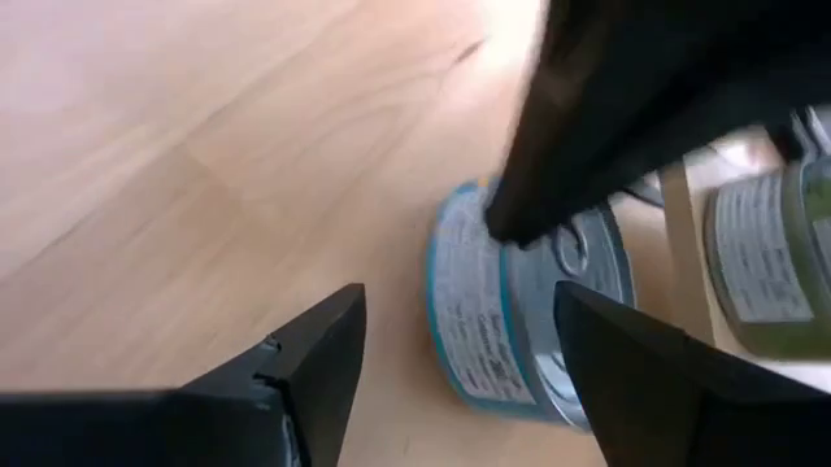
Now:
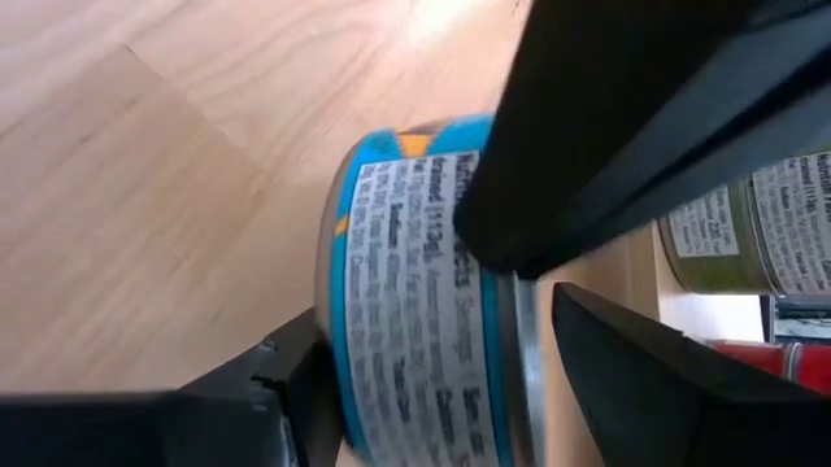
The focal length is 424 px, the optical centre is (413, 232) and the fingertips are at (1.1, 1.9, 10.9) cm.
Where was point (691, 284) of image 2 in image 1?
[762, 351]
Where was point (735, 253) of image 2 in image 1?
[808, 317]
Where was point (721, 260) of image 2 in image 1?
[793, 328]
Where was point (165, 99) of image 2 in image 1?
[209, 186]
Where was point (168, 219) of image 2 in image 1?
[207, 293]
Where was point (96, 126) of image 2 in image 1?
[149, 217]
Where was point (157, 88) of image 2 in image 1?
[203, 178]
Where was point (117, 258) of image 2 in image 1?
[162, 330]
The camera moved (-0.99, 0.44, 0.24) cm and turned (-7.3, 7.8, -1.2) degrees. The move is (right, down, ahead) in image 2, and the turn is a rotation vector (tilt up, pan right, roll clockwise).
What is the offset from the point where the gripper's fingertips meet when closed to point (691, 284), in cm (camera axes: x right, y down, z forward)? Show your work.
In image 1: (762, 351)
Lens distortion: small
Corrected for the turn = (762, 351) rotated by (7.3, -7.8, 1.2) degrees = (665, 292)
Parallax in x = 665 - 691 = -26 px
Pixels from centre = 665 - 413 = 252 px
Depth = (focal length × move right - pixels from centre × move ahead) / parallax = (424 × (-0.99) - 252 × 0.24) / (-26) = (-419.76 - 60.48) / (-26) = -480.24 / (-26) = 18.5 cm
Right of the camera ≈ 12.3 cm
Down from the camera ≈ 2.3 cm
Offset = (right, down, depth) - fingertips = (12.3, 2.3, 18.5) - (1.1, 1.9, 10.9) = (11.2, 0.4, 7.6) cm
Is that point where the fingertips would close? no
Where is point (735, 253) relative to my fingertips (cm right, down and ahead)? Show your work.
In image 1: (808, 317)
Lens distortion: small
Corrected for the turn = (808, 317) rotated by (7.3, -7.8, 1.2) degrees = (705, 263)
Parallax in x = 705 - 735 = -30 px
Pixels from centre = 705 - 413 = 292 px
Depth = (focal length × move right - pixels from centre × move ahead) / parallax = (424 × (-0.99) - 292 × 0.24) / (-30) = (-419.76 - 70.08) / (-30) = -489.84 / (-30) = 16.3 cm
Right of the camera ≈ 12.6 cm
Down from the camera ≈ 0.8 cm
Offset = (right, down, depth) - fingertips = (12.6, 0.8, 16.3) - (1.1, 1.9, 10.9) = (11.5, -1.1, 5.4) cm
Is that point where the fingertips would close? no
